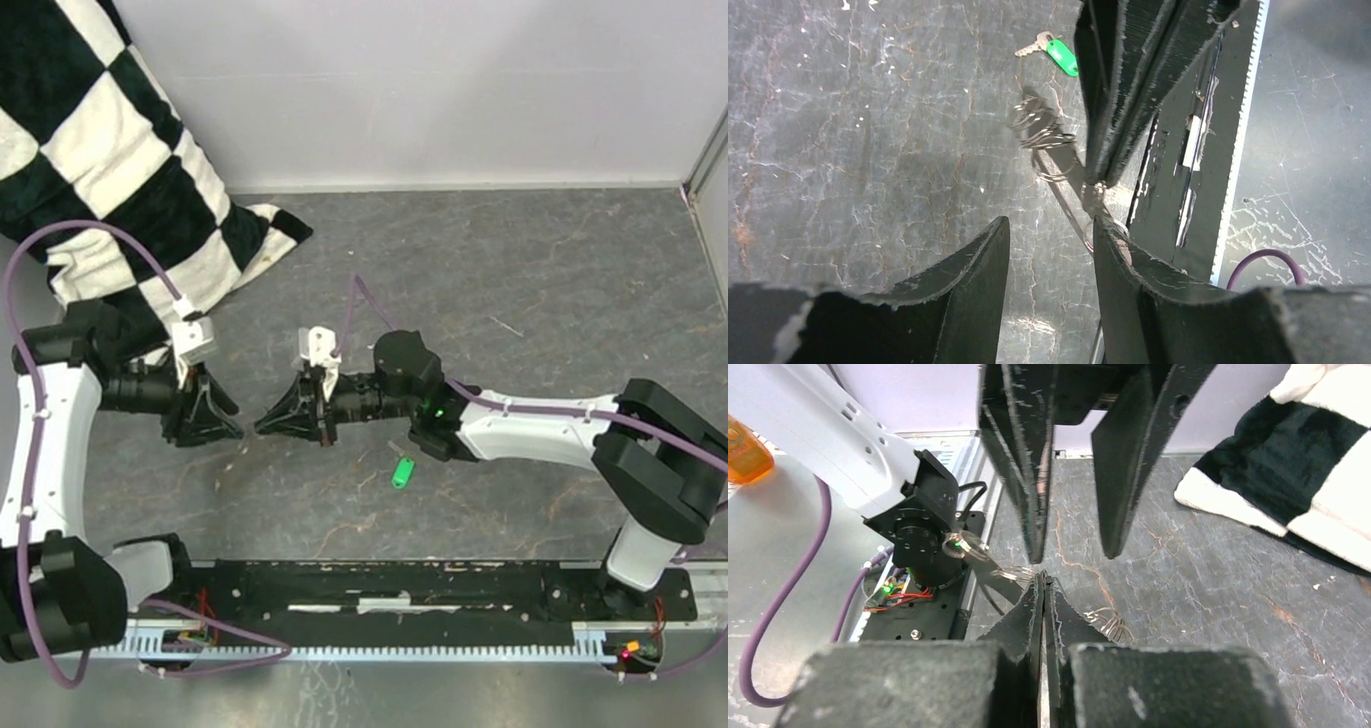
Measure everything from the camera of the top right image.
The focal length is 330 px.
For alignment with the key at (1060,56), would you move the gripper left or right? -> Right
Tell me the distance between the camera and the key at (1060,56). Spell it out. -> Thirty-seven centimetres
